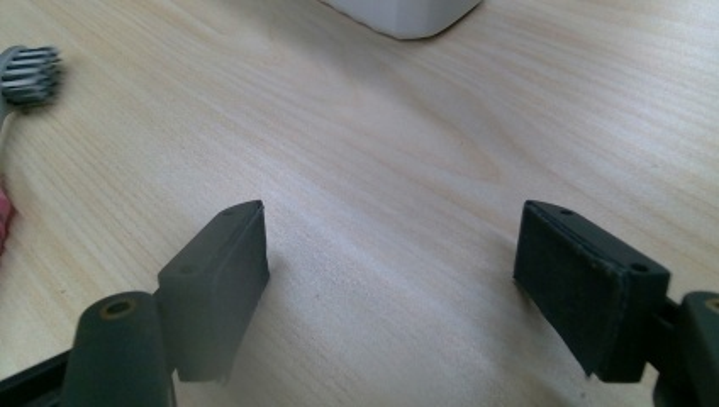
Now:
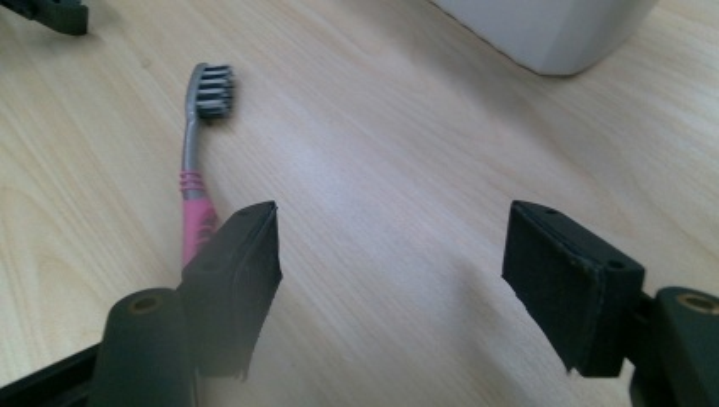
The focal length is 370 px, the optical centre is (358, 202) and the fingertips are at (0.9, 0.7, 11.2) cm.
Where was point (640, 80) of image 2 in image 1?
[496, 40]
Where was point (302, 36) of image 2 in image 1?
[151, 21]
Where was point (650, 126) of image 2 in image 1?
[515, 81]
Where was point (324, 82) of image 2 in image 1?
[171, 62]
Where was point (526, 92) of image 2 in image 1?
[387, 57]
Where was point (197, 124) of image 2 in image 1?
[6, 111]
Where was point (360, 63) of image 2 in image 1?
[212, 43]
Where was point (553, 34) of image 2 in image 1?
out of view
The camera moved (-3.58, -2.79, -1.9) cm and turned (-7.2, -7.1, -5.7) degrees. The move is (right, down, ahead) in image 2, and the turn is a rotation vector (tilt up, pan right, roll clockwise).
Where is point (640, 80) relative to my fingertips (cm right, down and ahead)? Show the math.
In image 1: (496, 40)
Lens distortion: small
Without the rotation = (496, 40) rotated by (7.2, 7.1, 5.7) degrees = (583, -12)
Parallax in y = -12 - 80 = -92 px
Pixels from centre = -12 - 202 = -214 px
Depth = (focal length × move down - pixels from centre × move ahead) / parallax = (370 × (-2.79) - (-214) × (-1.9)) / (-92) = (-1032.3 - 406.6) / (-92) = -1438.9 / (-92) = 15.6 cm
Right of the camera ≈ 12.0 cm
Down from the camera ≈ -5.3 cm
From the fingertips = (right, down, depth) - fingertips = (12.0, -5.3, 15.6) - (0.9, 0.7, 11.2) = (11.1, -6.0, 4.4) cm
Between the fingers? no
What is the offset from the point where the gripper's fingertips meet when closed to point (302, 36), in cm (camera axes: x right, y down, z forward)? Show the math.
In image 1: (151, 21)
Lens distortion: small
Without the rotation = (151, 21) rotated by (7.2, 7.1, 5.7) degrees = (216, -46)
Parallax in x = 216 - 302 = -86 px
Pixels from centre = 216 - 358 = -142 px
Depth = (focal length × move right - pixels from centre × move ahead) / parallax = (370 × (-3.58) - (-142) × (-1.9)) / (-86) = (-1324.6 - 269.8) / (-86) = -1594.4 / (-86) = 18.5 cm
Right of the camera = (x - centre x) × depth / focal length = (302 - 358) × 18.5 / 370 = -2.8 cm
Down from the camera = (y - centre y) × depth / focal length = (36 - 202) × 18.5 / 370 = -8.3 cm
From the fingertips = (right, down, depth) - fingertips = (-2.8, -8.3, 18.5) - (0.9, 0.7, 11.2) = (-3.7, -9.0, 7.3) cm
Between the fingers? no
